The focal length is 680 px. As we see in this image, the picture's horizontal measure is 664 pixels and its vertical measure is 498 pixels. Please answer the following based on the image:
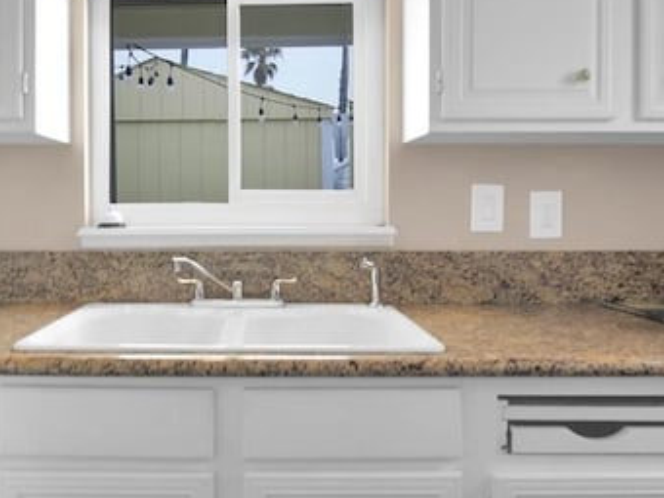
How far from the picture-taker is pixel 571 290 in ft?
6.83

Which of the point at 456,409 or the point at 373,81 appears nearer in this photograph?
the point at 456,409

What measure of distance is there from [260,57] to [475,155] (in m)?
0.70

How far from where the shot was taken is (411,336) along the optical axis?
1523 millimetres

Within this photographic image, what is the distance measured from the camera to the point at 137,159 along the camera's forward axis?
2.03 meters

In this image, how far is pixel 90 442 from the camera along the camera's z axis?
1.25 m

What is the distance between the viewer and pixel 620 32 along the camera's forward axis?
1718 mm

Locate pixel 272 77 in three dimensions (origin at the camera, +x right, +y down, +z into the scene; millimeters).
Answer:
(-187, -528, 2055)

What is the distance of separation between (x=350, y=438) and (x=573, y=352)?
0.47 metres

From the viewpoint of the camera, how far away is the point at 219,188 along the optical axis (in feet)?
6.76

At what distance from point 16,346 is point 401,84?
1280 millimetres

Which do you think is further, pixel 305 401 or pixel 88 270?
pixel 88 270

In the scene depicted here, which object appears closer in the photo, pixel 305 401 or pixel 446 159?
pixel 305 401

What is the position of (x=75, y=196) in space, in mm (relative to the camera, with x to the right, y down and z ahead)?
(-755, -155, 1896)

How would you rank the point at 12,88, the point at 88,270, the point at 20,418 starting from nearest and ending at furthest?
the point at 20,418 → the point at 12,88 → the point at 88,270

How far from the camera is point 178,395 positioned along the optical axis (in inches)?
50.3

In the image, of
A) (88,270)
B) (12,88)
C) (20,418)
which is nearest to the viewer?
(20,418)

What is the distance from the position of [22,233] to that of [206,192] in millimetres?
562

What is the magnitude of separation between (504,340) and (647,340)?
0.97 ft

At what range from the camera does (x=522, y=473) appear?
4.58 feet

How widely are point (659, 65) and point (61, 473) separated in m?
1.63

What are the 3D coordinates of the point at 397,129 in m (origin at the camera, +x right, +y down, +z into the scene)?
(0.18, -0.35, 2.00)

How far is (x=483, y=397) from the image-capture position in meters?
1.38
